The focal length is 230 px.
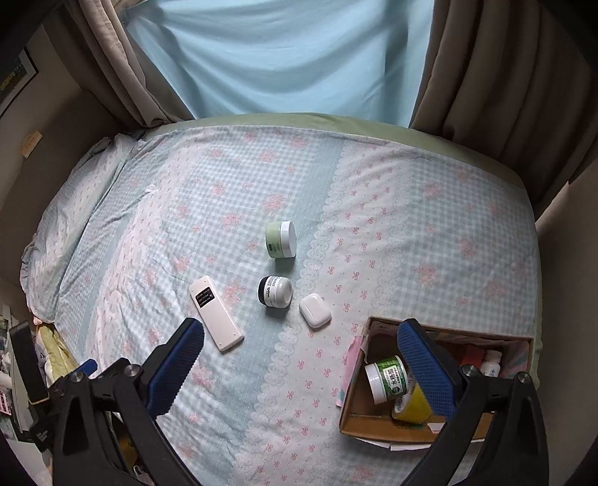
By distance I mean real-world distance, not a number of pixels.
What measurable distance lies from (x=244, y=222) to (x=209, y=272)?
140mm

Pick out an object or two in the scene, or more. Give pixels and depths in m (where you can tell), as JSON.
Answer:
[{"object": "blue drape", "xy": [284, 56]}, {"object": "green-labelled tub", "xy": [387, 378], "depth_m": 0.283}, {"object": "pillow", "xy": [75, 209]}, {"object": "cardboard box", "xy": [378, 423], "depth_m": 0.277}, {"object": "white earbud case", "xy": [315, 310], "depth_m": 0.397}, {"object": "green jar", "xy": [281, 239], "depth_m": 0.409}]

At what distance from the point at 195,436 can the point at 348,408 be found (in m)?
0.336

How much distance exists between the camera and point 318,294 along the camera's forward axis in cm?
42.3

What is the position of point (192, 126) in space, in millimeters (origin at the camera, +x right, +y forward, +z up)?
(-423, 732, 508)

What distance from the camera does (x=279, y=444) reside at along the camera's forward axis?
0.315m

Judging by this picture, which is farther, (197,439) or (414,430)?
(197,439)

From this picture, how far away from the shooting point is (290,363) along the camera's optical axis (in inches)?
15.08

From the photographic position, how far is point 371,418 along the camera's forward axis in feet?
0.965

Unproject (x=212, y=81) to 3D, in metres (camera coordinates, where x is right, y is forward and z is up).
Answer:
(-0.402, 0.783, 0.809)

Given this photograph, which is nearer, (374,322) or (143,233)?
(374,322)

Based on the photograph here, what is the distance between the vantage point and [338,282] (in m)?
0.424

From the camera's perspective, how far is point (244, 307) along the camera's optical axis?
43.8 cm

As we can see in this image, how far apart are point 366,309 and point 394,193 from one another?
0.870 feet

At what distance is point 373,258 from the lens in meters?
0.426

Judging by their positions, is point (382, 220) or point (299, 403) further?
point (382, 220)

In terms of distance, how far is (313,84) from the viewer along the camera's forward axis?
0.714m

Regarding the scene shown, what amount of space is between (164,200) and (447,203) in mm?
770
